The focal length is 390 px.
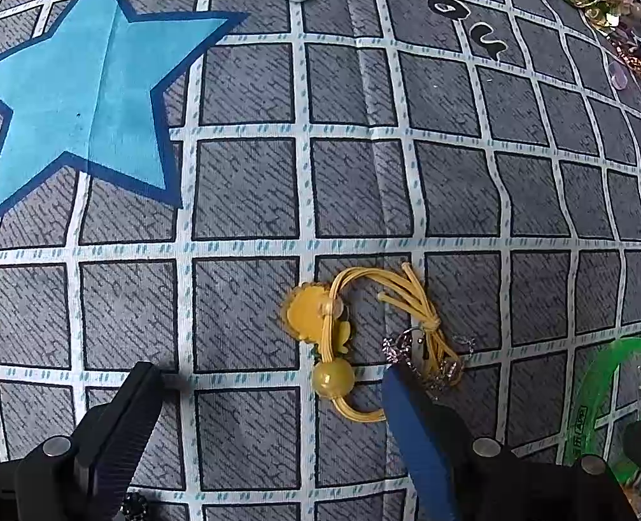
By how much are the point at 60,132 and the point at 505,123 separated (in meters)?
0.186

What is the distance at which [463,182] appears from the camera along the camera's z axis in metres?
0.145

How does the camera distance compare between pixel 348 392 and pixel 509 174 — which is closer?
pixel 348 392

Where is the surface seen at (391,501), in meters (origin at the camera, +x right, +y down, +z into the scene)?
(0.030, 0.090, 0.127)

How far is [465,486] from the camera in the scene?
66 millimetres

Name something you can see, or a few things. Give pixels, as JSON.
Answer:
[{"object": "yellow cord bracelet", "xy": [349, 340]}]

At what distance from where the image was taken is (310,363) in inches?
5.04

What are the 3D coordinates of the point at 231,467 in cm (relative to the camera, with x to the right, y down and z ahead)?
(-2.9, 7.1, 11.9)

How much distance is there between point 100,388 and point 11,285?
0.052m

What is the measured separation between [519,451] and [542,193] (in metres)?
0.111

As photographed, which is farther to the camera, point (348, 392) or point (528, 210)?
point (528, 210)

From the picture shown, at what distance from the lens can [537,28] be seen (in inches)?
6.73

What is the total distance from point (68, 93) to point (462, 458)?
177 millimetres

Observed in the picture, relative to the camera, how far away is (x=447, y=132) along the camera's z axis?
14.8 centimetres

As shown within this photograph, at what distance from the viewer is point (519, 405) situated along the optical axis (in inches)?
5.53

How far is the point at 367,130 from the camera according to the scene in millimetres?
142

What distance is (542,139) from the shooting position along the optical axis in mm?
157
